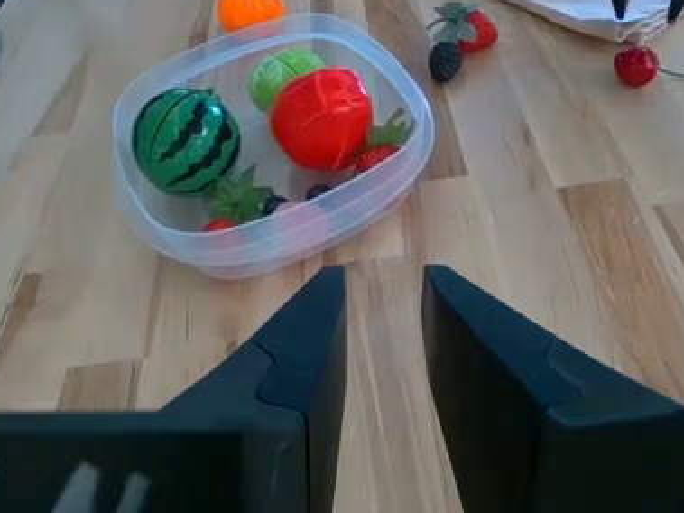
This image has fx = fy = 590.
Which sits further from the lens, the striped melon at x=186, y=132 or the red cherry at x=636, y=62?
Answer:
Farther: the red cherry
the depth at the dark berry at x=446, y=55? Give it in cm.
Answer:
Roughly 38.5 centimetres.
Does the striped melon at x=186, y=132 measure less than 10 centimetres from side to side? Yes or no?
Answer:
Yes.
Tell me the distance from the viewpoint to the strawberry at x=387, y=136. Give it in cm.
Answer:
The depth is 31.5 centimetres.
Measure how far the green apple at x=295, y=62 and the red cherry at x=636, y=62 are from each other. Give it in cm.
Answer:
About 20.7 centimetres.
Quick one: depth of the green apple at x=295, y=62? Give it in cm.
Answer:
Approximately 35.5 centimetres.
